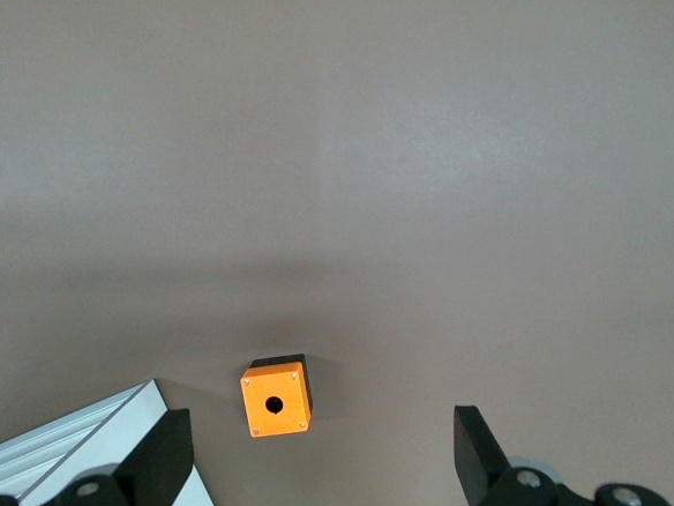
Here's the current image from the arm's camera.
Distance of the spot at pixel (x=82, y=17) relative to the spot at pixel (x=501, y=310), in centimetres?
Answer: 65.4 cm
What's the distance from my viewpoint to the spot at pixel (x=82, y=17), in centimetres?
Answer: 56.9 cm
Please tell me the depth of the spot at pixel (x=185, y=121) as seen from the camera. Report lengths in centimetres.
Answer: 57.7 cm
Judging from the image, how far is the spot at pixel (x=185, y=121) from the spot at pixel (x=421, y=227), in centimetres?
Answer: 33.2 cm
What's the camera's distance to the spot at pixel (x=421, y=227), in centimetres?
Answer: 57.3 cm
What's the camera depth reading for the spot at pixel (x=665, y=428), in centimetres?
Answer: 58.5 cm
